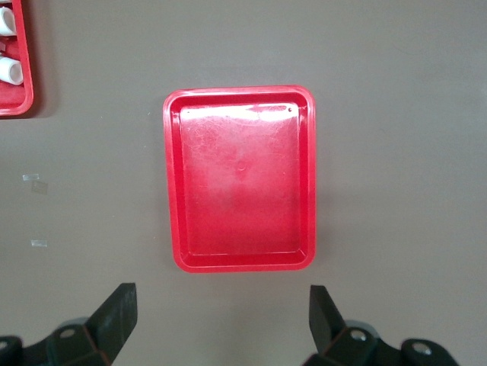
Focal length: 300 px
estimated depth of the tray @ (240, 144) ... 54 centimetres
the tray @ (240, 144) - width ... 26 centimetres
